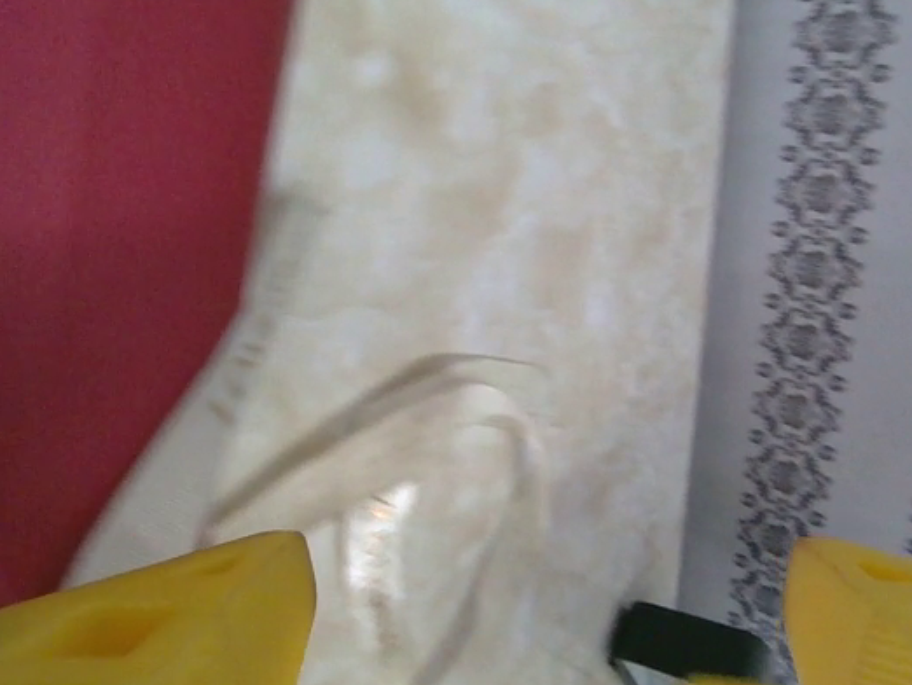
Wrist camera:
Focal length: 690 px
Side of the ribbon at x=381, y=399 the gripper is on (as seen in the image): right
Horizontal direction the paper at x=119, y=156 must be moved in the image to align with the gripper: right.
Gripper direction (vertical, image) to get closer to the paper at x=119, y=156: up.
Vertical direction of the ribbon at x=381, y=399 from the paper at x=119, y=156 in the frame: down
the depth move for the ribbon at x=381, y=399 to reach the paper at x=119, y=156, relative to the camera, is closer
